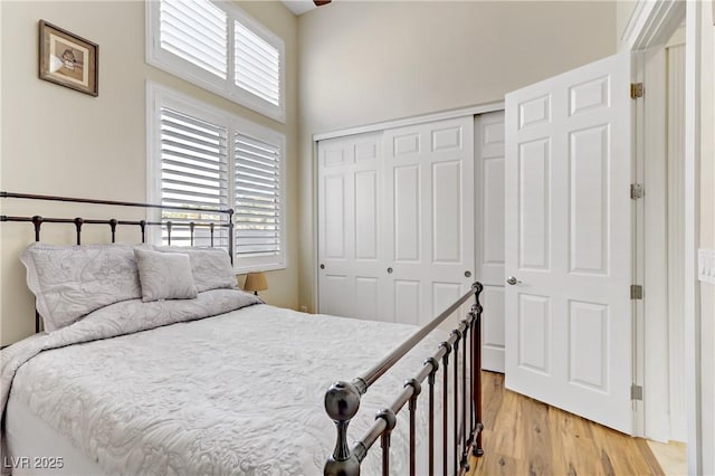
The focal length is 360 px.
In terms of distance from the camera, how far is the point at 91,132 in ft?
7.43

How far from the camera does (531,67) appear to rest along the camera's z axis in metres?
2.93

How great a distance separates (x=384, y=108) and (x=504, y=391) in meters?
2.74

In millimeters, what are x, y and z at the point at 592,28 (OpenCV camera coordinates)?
(1761, -1569, 2697)

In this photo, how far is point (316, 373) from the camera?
1.29m

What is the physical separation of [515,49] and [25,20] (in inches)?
131

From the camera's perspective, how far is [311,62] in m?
4.06

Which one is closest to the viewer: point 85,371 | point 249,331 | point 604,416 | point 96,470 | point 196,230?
point 96,470

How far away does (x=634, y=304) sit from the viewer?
2.12 m

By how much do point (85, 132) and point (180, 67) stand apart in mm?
939

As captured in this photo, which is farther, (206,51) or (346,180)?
(346,180)

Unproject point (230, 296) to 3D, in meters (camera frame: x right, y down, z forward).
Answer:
(-0.84, 0.39, 2.39)

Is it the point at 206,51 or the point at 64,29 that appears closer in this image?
the point at 64,29

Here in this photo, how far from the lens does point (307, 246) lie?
13.4ft

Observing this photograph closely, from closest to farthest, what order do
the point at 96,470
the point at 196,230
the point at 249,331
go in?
the point at 96,470, the point at 249,331, the point at 196,230

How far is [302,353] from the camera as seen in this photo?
1511 mm

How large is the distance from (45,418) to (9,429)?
0.45 m

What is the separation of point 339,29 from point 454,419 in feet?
12.7

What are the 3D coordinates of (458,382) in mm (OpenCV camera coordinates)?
(458, 655, 1631)

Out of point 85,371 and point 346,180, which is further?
point 346,180

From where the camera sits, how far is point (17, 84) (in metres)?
1.94

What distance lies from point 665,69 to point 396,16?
234 centimetres

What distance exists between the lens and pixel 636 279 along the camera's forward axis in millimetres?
2115
